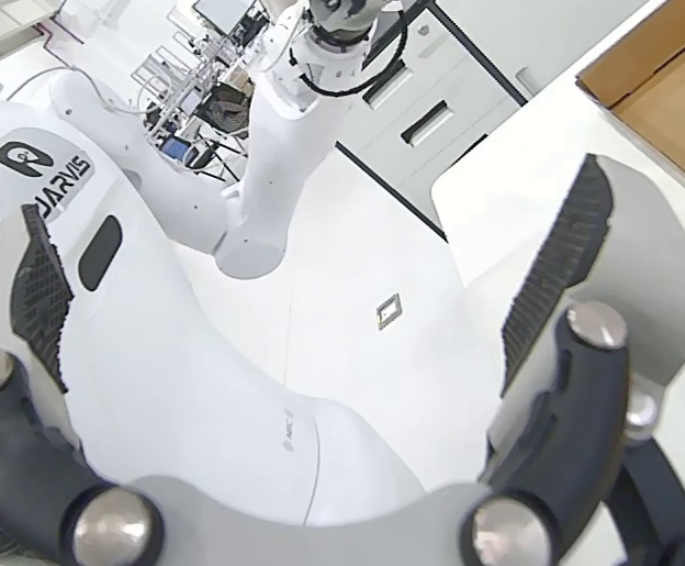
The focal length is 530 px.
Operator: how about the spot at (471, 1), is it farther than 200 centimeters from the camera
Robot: No.
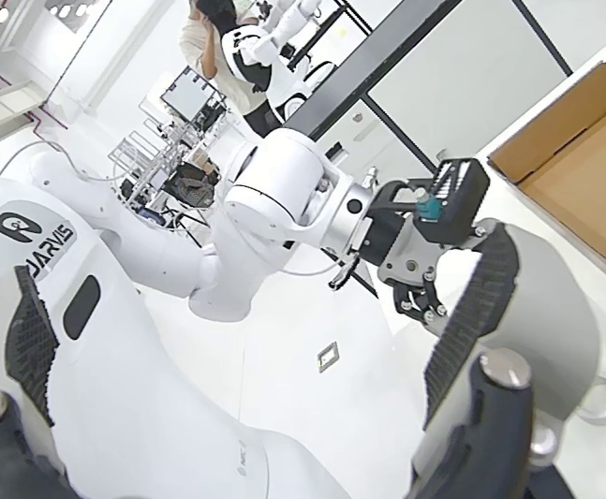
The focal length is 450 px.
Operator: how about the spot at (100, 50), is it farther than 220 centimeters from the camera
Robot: Yes.
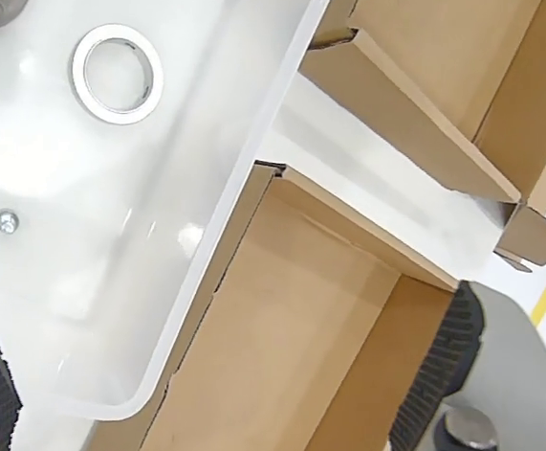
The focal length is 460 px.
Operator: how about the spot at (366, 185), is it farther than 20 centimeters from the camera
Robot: Yes.
